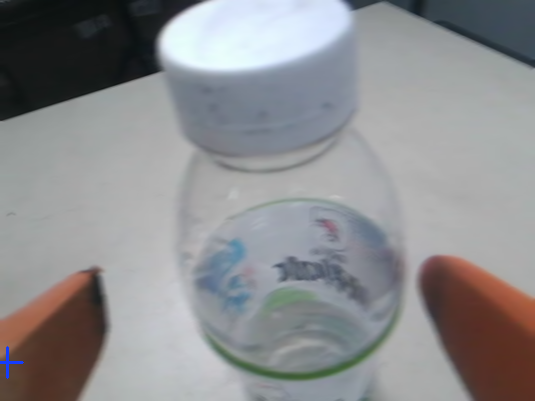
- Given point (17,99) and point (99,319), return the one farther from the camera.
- Point (17,99)
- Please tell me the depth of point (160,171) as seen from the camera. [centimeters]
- 41.9 centimetres
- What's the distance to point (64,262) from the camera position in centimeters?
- 34.8 centimetres
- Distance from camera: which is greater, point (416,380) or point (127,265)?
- Point (127,265)
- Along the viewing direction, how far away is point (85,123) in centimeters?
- 51.8 centimetres
